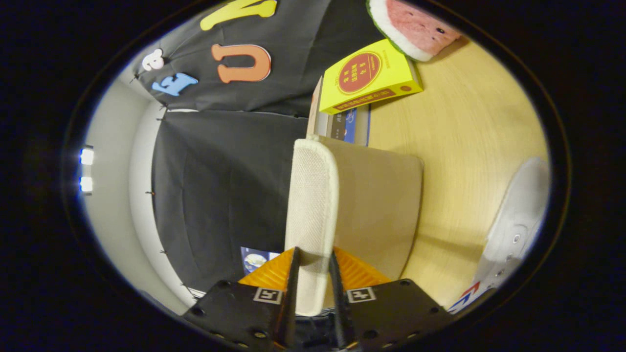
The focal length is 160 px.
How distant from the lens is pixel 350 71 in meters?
0.273

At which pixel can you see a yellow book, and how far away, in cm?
(367, 76), 23.4 cm

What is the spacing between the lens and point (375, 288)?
64 millimetres

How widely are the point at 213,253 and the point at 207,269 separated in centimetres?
34.0

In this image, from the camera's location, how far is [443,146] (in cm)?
15.7

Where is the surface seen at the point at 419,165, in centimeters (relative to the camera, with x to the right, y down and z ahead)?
(14.6, -2.4, 19.0)

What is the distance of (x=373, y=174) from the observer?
157 mm

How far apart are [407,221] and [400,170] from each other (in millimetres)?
77

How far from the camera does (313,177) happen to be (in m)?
0.131

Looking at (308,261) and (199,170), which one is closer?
(308,261)

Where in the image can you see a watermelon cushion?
(415, 29)

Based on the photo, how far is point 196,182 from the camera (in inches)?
36.73

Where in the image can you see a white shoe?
[518, 220]

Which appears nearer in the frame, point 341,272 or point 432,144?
point 341,272

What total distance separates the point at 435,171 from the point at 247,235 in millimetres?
1201

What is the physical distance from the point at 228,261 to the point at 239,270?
12.8cm

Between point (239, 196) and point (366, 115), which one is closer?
point (366, 115)

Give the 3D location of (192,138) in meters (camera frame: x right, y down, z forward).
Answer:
(-0.953, -0.362, 0.878)

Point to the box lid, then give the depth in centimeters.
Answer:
(313,215), 12.8 centimeters

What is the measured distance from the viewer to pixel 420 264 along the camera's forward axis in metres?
0.156

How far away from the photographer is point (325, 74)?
361 millimetres
